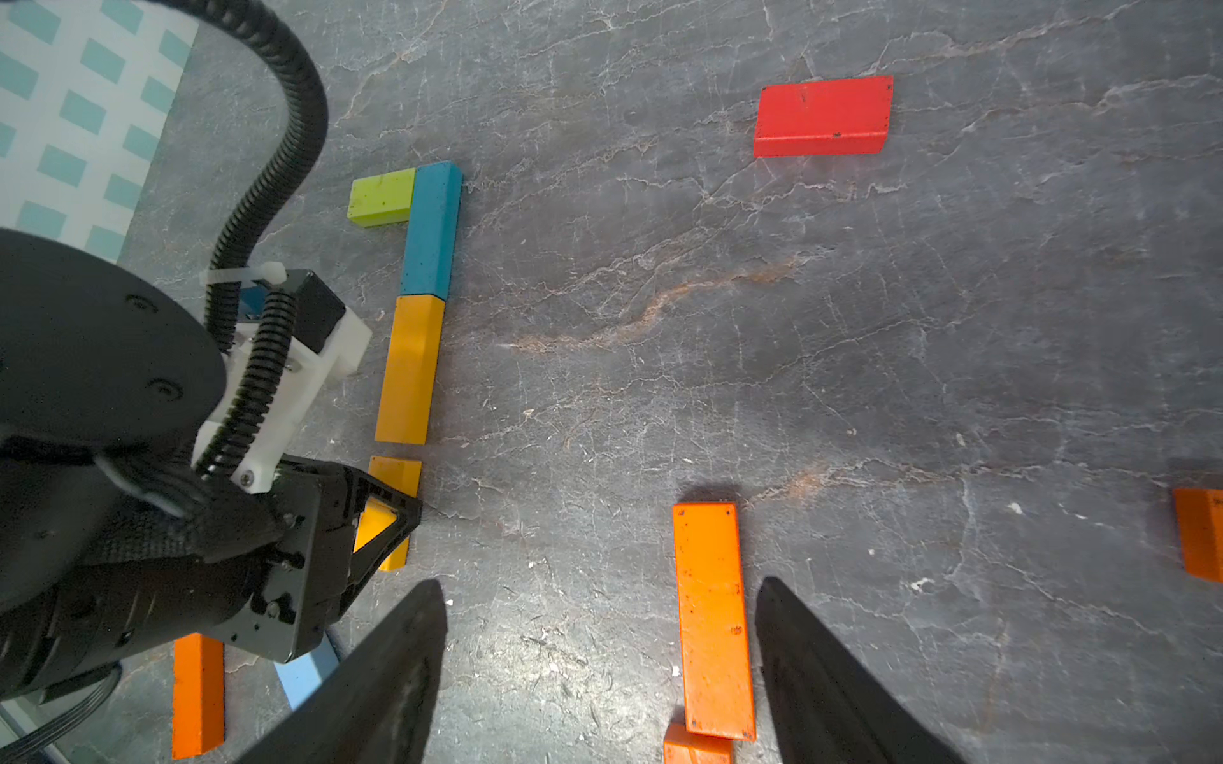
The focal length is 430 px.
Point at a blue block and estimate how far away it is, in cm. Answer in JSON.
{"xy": [432, 228], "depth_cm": 28.9}
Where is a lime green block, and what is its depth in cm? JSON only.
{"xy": [383, 196], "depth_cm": 31.1}
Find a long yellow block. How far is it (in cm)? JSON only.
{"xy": [409, 367], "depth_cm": 27.6}
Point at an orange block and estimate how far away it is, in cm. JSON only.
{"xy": [711, 615], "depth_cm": 19.2}
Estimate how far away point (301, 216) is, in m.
0.361
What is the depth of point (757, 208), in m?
0.232
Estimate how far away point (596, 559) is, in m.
0.227
